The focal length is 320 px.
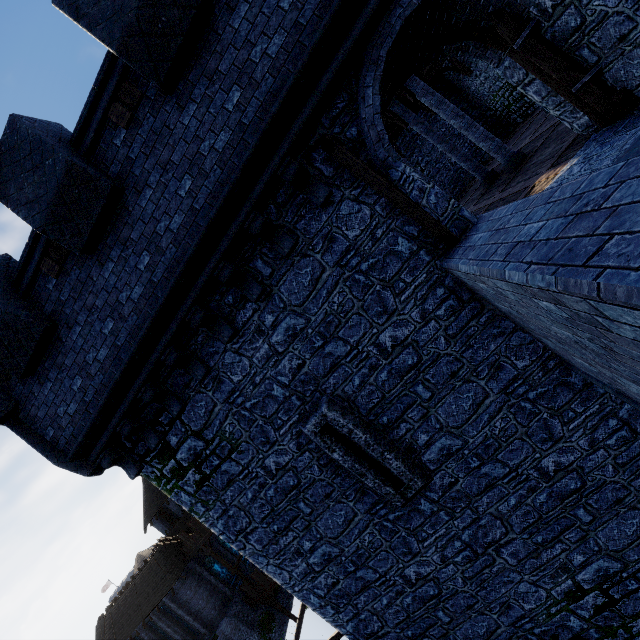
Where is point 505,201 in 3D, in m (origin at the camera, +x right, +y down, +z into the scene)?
(5.14, -3.28, 8.86)

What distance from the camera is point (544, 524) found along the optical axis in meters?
5.80

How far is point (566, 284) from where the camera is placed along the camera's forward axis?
175 centimetres

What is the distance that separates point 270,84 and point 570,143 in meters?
6.79

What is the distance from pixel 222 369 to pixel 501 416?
517 centimetres

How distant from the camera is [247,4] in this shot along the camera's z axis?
453 cm

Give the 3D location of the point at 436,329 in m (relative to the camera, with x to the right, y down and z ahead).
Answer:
(1.98, 0.16, 5.45)

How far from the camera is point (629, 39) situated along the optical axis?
4.24m

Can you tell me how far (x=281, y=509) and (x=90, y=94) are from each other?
8.32m

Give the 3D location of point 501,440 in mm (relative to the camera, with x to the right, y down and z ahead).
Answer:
(3195, 2121, 5633)

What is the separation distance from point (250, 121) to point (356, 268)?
2773 mm

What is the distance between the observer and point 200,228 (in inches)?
209

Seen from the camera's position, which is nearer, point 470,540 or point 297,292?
point 297,292

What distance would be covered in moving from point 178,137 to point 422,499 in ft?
25.2

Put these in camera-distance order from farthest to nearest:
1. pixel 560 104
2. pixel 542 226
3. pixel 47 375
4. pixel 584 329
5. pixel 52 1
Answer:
1. pixel 47 375
2. pixel 560 104
3. pixel 52 1
4. pixel 542 226
5. pixel 584 329

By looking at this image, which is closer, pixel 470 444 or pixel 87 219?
pixel 87 219

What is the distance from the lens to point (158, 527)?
41.5 metres

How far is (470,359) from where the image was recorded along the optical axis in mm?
5449

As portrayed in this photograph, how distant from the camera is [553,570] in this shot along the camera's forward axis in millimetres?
5953

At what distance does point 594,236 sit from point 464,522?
6198 millimetres

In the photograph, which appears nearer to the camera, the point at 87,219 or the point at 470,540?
the point at 87,219

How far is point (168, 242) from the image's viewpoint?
5449 millimetres

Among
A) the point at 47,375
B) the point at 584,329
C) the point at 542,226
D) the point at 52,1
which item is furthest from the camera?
the point at 47,375
